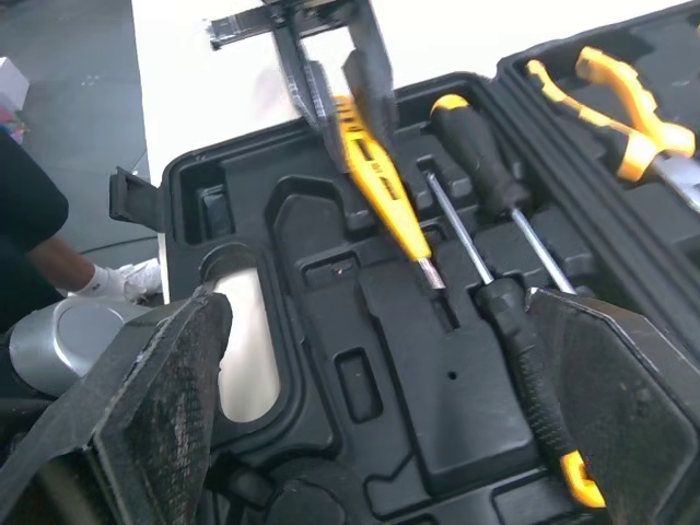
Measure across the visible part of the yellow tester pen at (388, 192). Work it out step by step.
True size ≈ 1.8 cm
Endpoints: (370, 205), (401, 184)
Size in pixels = √((401 − 370)² + (205 − 184)²) = 37 px
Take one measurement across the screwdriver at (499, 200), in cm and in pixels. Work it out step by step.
True size ≈ 2.0 cm
Endpoints: (484, 210), (522, 186)
Size in pixels = √((522 − 484)² + (210 − 186)²) = 45 px
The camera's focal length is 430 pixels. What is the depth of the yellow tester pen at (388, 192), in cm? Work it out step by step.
Distance from the camera = focal length × true size ÷ size in pixels = 430 × 1.8 ÷ 37 = 20.9 cm
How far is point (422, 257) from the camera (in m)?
0.189
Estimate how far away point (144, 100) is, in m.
0.334
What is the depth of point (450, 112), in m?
0.227
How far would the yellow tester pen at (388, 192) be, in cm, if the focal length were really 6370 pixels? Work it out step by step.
Distance from the camera = focal length × true size ÷ size in pixels = 6370 × 1.8 ÷ 37 = 309.9 cm
